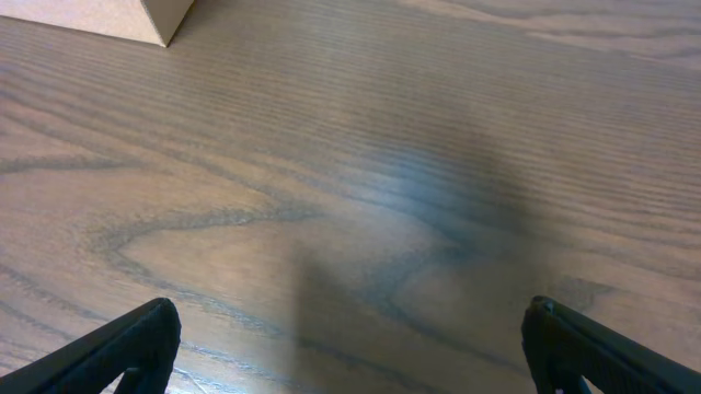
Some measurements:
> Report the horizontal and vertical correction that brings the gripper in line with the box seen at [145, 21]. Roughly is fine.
Left by 0.13 m and up by 0.08 m
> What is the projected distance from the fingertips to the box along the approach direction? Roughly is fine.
0.17 m
